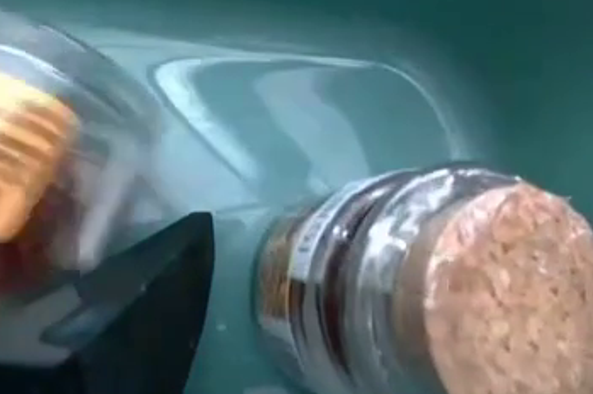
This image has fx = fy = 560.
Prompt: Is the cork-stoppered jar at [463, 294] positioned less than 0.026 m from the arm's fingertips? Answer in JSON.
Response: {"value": false}

